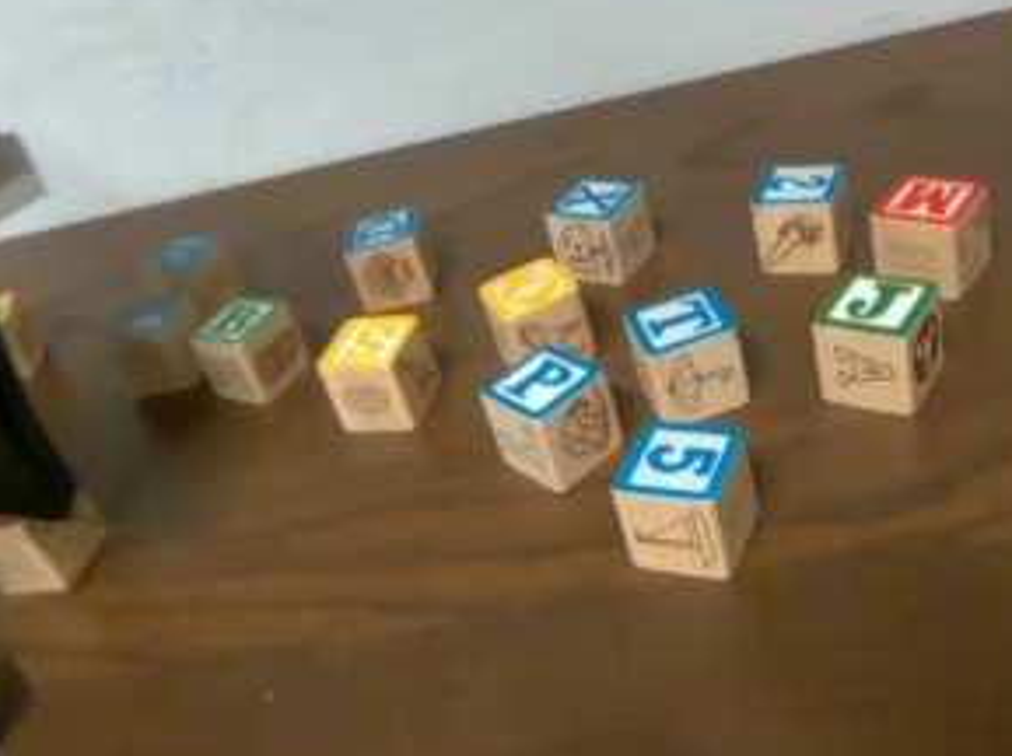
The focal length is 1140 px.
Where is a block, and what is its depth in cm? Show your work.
Position in the image: (688, 477)
Edge pixels: (684, 425), (684, 572)
Span in the image = 572 − 425 = 147 px
True span ≈ 4.0 cm
Distance = focal length × true span / span in the image = 1140 × 4.0 / 147 = 31.0 cm
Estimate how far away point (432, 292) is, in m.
0.479
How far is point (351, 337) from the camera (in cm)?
40.9
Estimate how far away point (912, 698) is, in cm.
26.7
